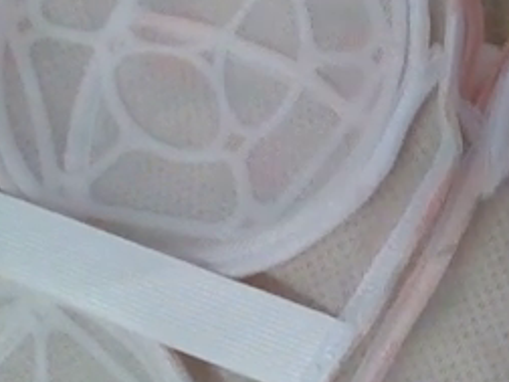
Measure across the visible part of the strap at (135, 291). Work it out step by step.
True span: about 2.3 cm
Endpoints: (122, 327), (152, 249)
Span in the image = sqrt((152 - 122)^2 + (327 - 249)^2) = 84 px
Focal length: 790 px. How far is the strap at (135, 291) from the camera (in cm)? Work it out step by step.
Depth = focal length * true span / span in the image = 790 * 2.3 / 84 = 21.6 cm
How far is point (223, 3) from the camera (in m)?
0.256
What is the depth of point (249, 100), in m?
0.246
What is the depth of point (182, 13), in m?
0.261
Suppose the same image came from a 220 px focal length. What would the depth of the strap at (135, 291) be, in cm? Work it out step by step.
Depth = focal length * true span / span in the image = 220 * 2.3 / 84 = 6.0 cm
